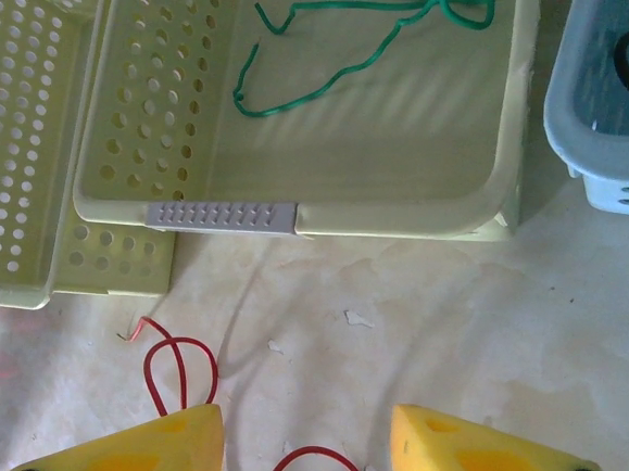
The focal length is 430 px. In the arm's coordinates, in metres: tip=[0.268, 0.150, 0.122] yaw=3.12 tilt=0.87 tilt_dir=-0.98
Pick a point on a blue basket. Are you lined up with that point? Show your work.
Blue basket: pixel (598, 135)
Where the gripper would land if lowered vertically: (450, 394)
Gap right in the image: about 0.062 m
Gap up in the image: about 0.063 m
Image right, in the arm's axes = (cos(yaw), sin(yaw)) = (cos(3.12), sin(3.12)) = (-1.000, 0.022)
Image up, in the arm's axes = (-sin(yaw), cos(yaw)) = (-0.022, -1.000)
Move = gap right * image right + gap up * image up = 0.062 * (-1.000, 0.022) + 0.063 * (-0.022, -1.000) = (-0.063, -0.062) m
Goal = tip + move = (0.268, 0.150) + (-0.063, -0.062) = (0.205, 0.088) m
Length of the move = sqrt((-0.063)^2 + (-0.062)^2) = 0.088 m
Lined up (within 0.02 m)? 0.088 >= 0.02, so no
